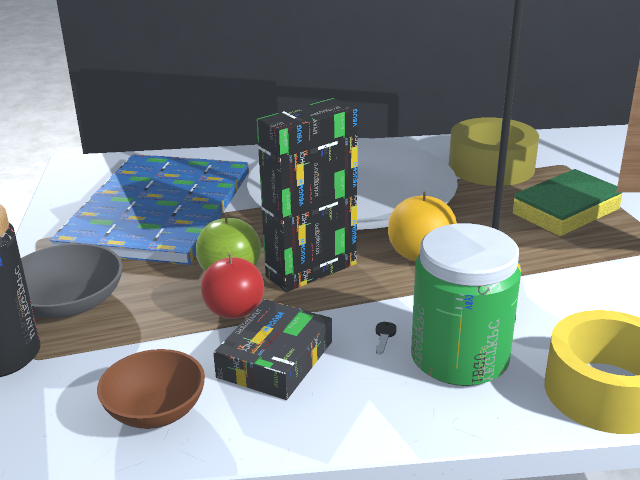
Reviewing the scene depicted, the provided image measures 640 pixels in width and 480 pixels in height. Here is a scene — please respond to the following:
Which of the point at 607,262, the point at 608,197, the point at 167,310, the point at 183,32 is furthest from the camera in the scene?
the point at 183,32

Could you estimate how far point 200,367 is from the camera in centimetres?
68.5

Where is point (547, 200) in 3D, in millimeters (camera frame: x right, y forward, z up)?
(261, 941, 45)

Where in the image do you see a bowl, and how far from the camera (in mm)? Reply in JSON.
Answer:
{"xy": [151, 388], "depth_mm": 702}

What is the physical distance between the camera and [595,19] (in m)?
1.391

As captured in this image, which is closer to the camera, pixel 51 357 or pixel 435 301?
pixel 435 301

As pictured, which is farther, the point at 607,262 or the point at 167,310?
the point at 607,262

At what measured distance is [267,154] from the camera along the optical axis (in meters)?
0.776

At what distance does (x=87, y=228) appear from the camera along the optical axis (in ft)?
3.041

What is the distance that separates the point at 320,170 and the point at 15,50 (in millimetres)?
3329

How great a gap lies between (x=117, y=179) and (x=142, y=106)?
1.256ft

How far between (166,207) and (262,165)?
220 mm

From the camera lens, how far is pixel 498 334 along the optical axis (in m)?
0.678

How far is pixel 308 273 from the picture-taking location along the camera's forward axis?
0.841 meters

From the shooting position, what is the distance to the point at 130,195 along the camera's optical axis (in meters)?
0.998

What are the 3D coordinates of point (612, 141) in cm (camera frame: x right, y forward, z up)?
(41.2, 115.5, 13.9)

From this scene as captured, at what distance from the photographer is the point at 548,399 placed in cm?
68.8

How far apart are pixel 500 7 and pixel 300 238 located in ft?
2.440

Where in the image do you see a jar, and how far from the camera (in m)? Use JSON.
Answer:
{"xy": [465, 303], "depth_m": 0.656}
